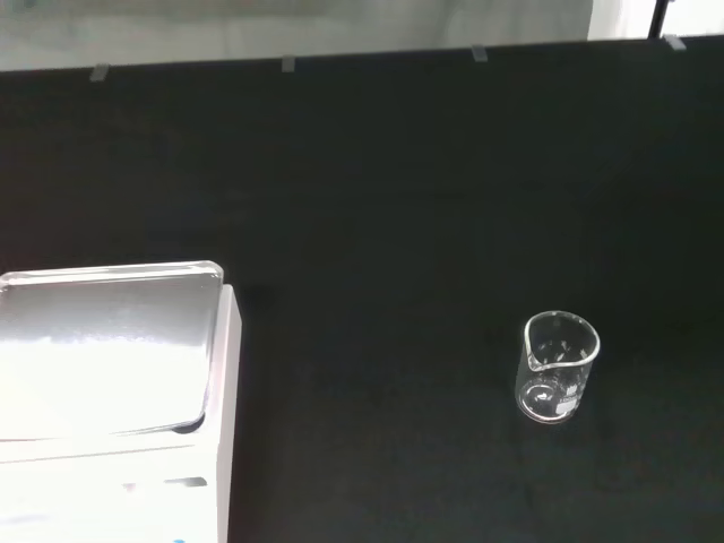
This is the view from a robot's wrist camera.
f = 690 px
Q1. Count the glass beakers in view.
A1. One beaker.

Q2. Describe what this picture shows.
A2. An empty glass beaker stands on a black surface to the right of a white scale with a shiny metal pan, with a grey area beyond the far edge.

Q3. Looking from the camera, how much further away is the spot at x=539, y=286 than the scale seen at x=106, y=373, in millimetres?
A3. Approx. 150 mm

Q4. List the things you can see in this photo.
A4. A white scale with a metal pan, a glass beaker, and a black surface with pieces of tape along its far edge.

